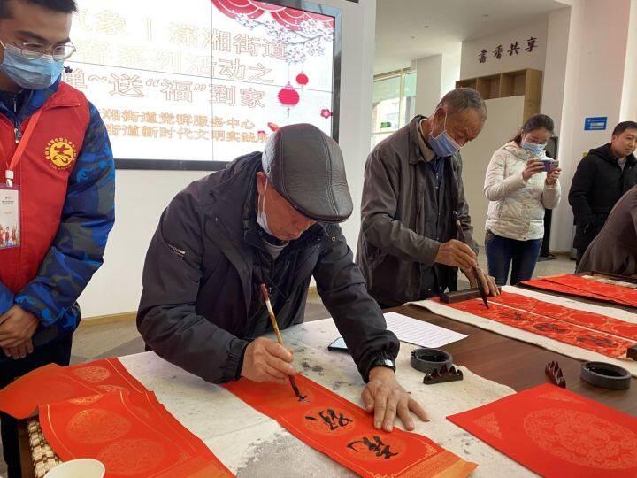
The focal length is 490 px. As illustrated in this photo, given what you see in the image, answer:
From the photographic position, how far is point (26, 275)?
134cm

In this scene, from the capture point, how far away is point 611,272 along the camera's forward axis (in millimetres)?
2363

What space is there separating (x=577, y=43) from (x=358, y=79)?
3.60m

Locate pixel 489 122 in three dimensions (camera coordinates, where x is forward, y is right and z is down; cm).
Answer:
(708, 247, -168)

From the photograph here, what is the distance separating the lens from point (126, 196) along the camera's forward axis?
3512mm

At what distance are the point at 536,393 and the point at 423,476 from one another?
0.43 meters

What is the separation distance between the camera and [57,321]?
138 centimetres

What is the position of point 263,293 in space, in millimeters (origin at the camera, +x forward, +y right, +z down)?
(1160, -131, 129)

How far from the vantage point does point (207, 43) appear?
3.62 metres

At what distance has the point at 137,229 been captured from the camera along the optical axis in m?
3.59

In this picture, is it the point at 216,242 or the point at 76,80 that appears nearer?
the point at 216,242

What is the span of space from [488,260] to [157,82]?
102 inches

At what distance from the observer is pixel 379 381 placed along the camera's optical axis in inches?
40.2

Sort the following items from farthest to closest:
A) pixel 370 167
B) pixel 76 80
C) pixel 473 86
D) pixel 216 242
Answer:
pixel 473 86 → pixel 76 80 → pixel 370 167 → pixel 216 242

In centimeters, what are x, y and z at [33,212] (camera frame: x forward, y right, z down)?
(132, -77, -7)

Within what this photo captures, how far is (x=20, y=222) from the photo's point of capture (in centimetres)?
130

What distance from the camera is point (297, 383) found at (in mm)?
1072

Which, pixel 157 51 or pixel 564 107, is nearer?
pixel 157 51

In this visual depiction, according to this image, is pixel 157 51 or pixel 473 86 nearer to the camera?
pixel 157 51

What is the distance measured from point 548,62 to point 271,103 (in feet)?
14.1

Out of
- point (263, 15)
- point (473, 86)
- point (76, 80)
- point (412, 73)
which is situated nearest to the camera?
point (76, 80)

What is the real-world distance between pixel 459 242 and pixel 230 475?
1259mm

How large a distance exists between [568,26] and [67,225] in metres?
6.63
